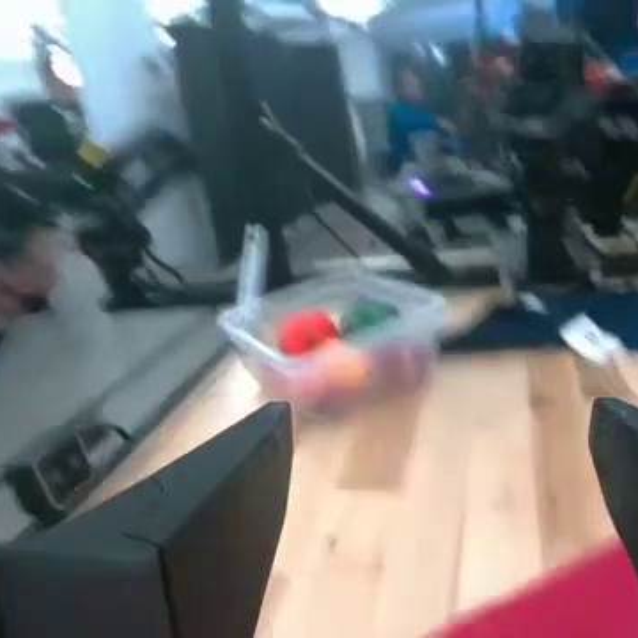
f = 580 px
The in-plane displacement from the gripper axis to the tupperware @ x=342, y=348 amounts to 5 cm left and 12 cm down.
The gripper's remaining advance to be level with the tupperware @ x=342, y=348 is 31 cm.
